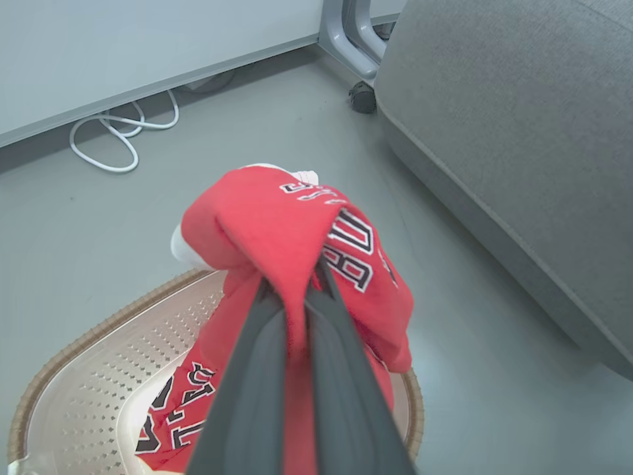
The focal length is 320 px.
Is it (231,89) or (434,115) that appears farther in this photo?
(231,89)

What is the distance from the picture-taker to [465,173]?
0.416 metres

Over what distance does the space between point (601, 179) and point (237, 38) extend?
56.2 cm

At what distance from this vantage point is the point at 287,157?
58.3cm

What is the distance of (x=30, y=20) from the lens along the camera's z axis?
0.359m

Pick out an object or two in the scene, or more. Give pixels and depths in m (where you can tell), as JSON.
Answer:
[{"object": "basket", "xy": [101, 344], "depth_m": 0.274}, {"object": "clothing", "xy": [259, 218]}]

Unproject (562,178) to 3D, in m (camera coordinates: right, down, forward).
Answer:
(0.245, -0.059, 0.322)

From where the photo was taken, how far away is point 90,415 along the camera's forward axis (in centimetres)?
29.6

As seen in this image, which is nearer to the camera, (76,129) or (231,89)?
(76,129)

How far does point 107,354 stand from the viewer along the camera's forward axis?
11.33 inches

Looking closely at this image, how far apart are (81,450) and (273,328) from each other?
1.103ft

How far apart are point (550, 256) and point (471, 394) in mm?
199

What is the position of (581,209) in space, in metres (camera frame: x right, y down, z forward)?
(0.261, -0.028, 0.319)

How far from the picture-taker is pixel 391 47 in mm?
441

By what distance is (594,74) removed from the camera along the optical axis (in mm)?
271

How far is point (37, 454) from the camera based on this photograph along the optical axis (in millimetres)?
232

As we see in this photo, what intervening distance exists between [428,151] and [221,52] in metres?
0.400

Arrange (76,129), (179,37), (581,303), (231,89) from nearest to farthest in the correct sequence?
(581,303) < (179,37) < (76,129) < (231,89)
